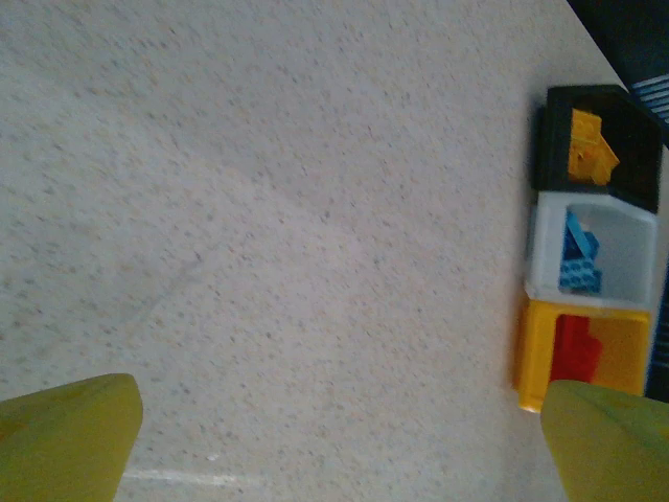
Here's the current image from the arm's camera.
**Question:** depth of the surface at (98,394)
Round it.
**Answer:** Roughly 8 centimeters.

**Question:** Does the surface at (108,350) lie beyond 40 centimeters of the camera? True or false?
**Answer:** False.

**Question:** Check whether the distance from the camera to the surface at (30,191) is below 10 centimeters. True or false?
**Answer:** False.

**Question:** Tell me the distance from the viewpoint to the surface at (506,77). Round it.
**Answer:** Roughly 45 centimeters.

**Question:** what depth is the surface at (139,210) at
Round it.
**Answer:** Roughly 25 centimeters.

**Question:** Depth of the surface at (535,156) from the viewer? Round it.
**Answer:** Roughly 49 centimeters.

